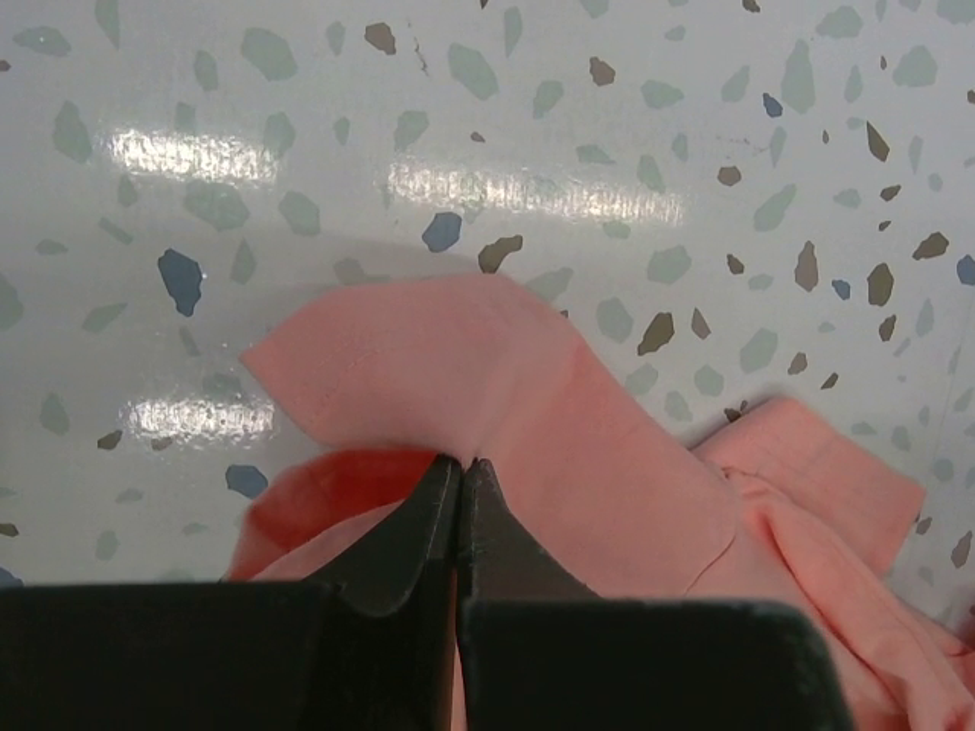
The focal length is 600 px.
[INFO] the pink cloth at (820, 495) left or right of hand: Right.
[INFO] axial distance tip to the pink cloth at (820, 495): 2.2 in.
